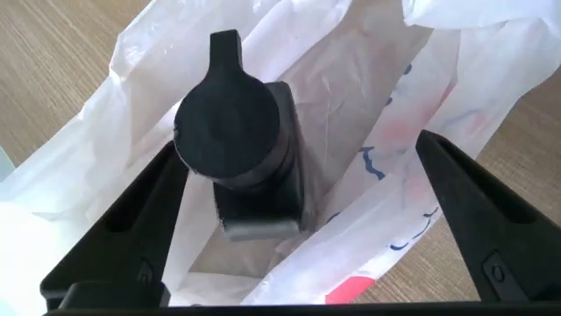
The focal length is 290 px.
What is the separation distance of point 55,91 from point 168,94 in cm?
15.1

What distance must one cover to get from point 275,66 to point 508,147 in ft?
0.589

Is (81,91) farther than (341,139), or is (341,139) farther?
(81,91)

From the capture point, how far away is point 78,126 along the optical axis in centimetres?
20.3

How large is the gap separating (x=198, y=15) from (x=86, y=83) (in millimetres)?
143

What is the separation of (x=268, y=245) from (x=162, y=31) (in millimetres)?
181

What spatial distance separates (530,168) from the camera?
0.196m

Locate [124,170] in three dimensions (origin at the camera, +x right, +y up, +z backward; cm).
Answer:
(-11.6, -1.2, -21.3)

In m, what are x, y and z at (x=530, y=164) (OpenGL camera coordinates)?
(0.174, -0.007, -0.197)

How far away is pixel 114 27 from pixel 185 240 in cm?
23.5

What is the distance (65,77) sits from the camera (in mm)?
287

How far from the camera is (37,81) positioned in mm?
293

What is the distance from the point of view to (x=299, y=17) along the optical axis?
0.220 metres

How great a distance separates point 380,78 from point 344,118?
0.040m

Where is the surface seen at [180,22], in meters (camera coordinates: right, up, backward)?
(-0.077, 0.104, -0.223)

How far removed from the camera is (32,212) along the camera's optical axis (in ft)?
0.574

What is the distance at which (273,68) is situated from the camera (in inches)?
8.73

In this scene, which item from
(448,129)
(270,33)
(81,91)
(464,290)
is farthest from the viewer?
(81,91)

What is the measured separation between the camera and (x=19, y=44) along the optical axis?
0.312 m

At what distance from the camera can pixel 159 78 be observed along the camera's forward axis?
0.730ft

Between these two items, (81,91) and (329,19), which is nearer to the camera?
(329,19)

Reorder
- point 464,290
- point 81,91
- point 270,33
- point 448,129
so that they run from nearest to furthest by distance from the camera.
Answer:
1. point 448,129
2. point 464,290
3. point 270,33
4. point 81,91
